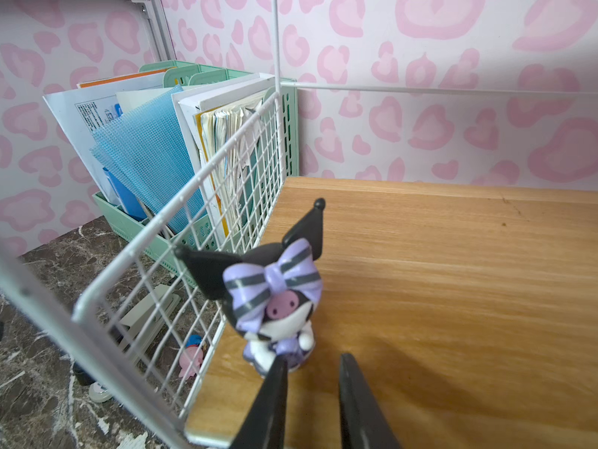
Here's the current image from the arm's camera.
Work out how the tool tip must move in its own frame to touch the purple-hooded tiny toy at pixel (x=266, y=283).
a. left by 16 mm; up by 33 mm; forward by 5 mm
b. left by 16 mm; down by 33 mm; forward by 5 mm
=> a.
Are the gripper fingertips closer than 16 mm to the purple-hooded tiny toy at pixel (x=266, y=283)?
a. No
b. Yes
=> a.
